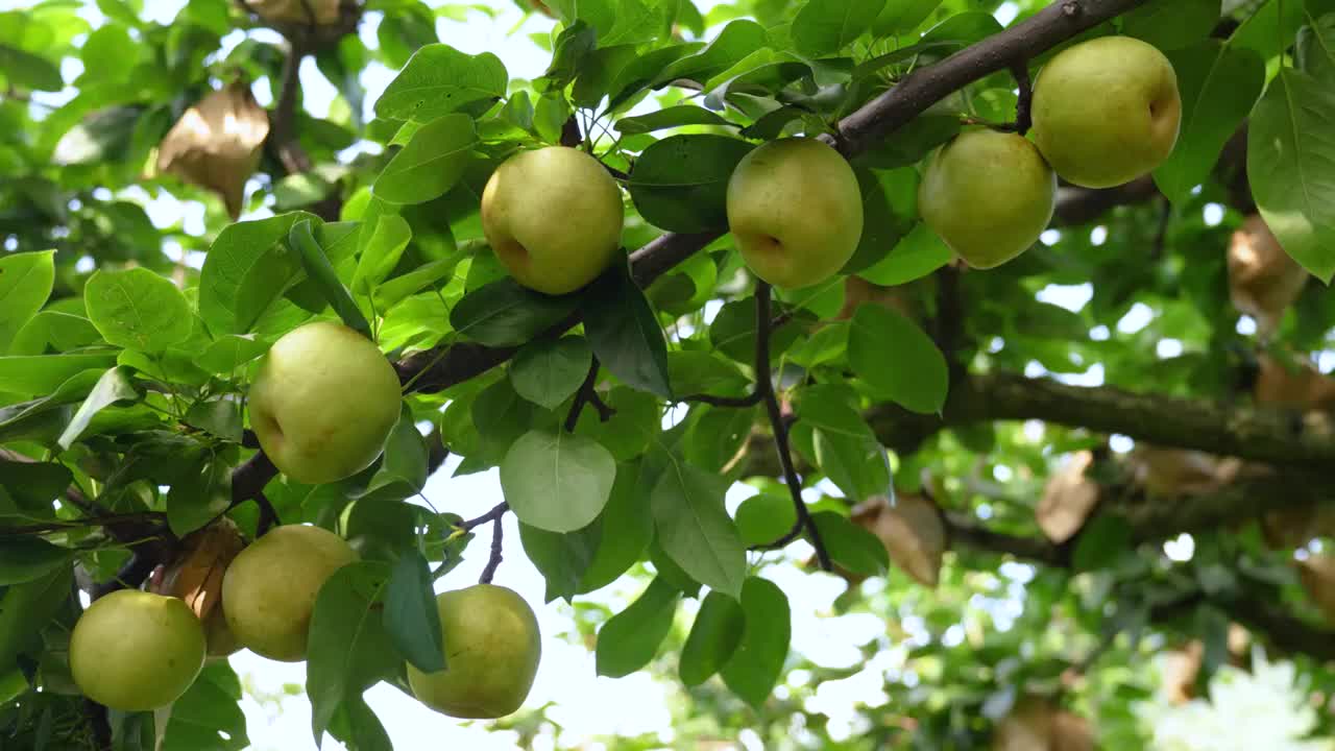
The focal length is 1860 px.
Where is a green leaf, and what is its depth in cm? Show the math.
Location: (347, 642)
Opposite edges: (317, 743), (366, 561)
Size in the image = √((366 − 317)² + (743 − 561)²) = 188 px
True size ≈ 9.5 cm
Distance = focal length × true size / size in the image = 1860 × 9.5 / 188 = 94.0 cm
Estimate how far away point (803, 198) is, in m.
0.887
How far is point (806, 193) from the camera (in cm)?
88.8
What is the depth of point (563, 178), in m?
0.903
